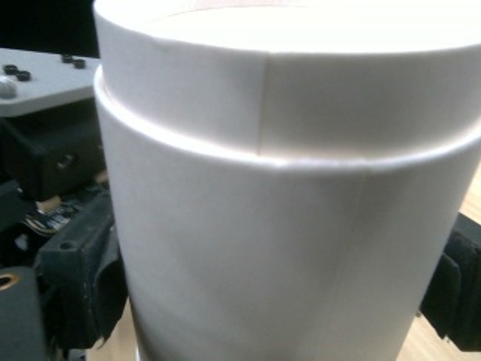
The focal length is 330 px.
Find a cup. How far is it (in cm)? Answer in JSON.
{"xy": [302, 187], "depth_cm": 4.1}
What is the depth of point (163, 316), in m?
0.062
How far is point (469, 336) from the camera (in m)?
0.069
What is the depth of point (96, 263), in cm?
7.0
